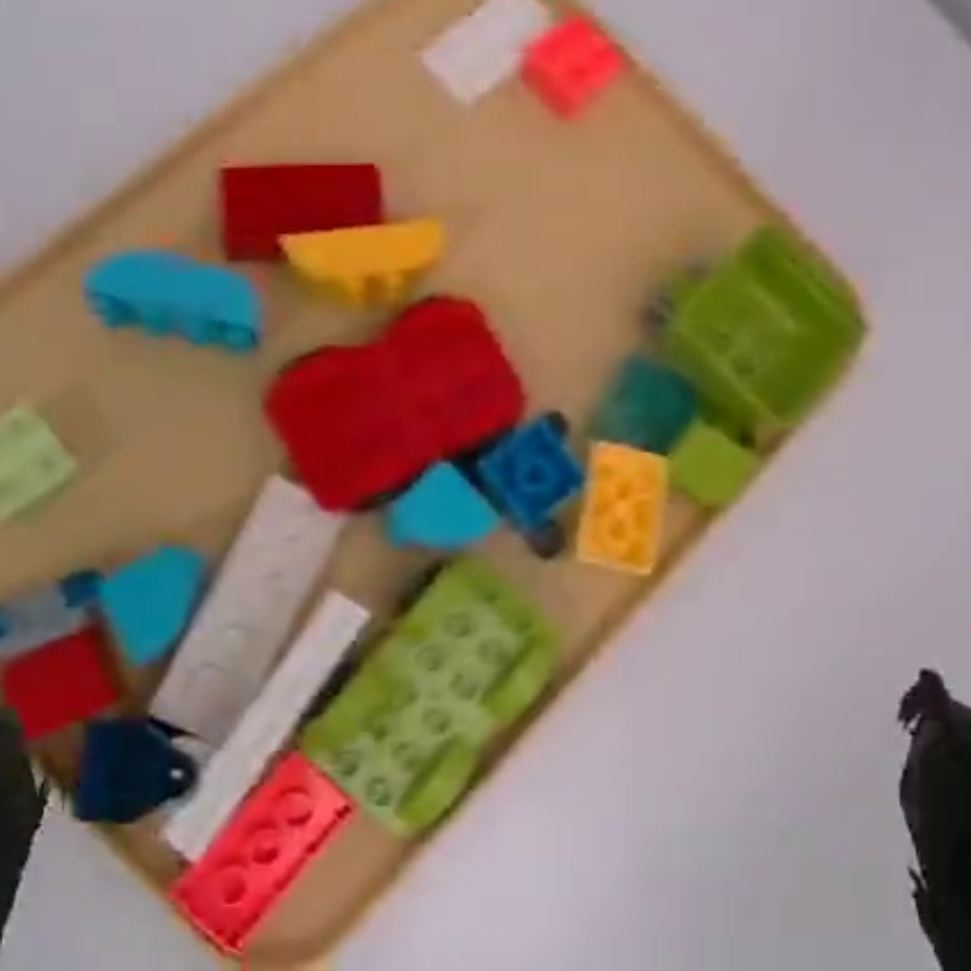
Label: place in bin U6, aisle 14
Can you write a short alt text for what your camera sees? Colourful toy building bricks scattered across a tan tray on a pale surface.
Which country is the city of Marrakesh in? Morocco
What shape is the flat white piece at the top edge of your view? Rectangular
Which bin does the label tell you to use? The label says to use bin U6.
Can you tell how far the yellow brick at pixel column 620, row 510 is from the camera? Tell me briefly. About 0.358 m from the camera.
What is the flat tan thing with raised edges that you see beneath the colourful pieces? A tray
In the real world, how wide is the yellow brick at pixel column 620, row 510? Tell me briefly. Looks like 0.034 m.
